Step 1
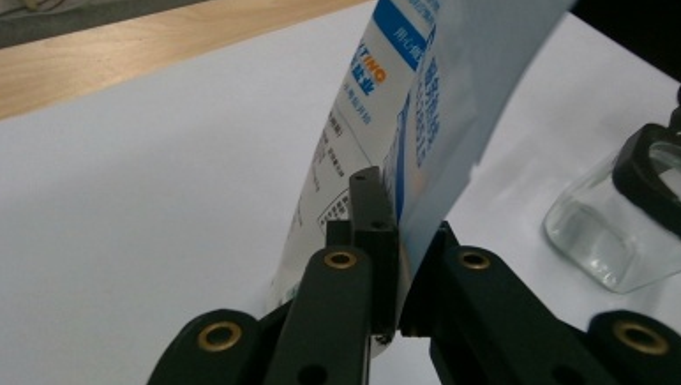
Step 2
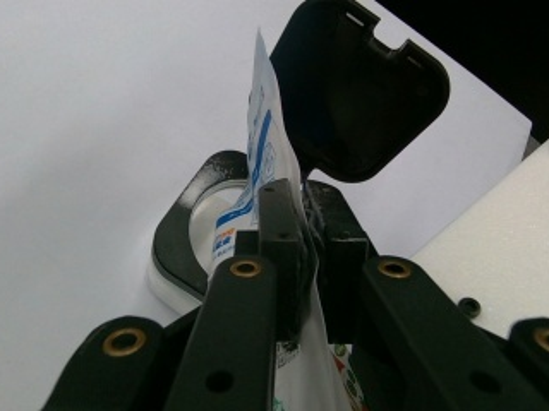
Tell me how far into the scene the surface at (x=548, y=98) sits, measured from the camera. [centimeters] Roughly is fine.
84 cm
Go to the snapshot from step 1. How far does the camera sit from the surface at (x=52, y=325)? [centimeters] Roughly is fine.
17 cm
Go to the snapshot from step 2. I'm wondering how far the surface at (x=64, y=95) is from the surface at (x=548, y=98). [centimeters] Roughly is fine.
96 cm
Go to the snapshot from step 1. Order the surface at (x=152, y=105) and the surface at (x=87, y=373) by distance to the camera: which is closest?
the surface at (x=87, y=373)
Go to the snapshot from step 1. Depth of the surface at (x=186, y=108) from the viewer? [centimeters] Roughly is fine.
26 cm
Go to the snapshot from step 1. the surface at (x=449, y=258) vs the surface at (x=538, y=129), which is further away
the surface at (x=538, y=129)
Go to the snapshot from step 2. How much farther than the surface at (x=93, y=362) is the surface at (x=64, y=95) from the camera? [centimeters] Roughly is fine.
20 cm
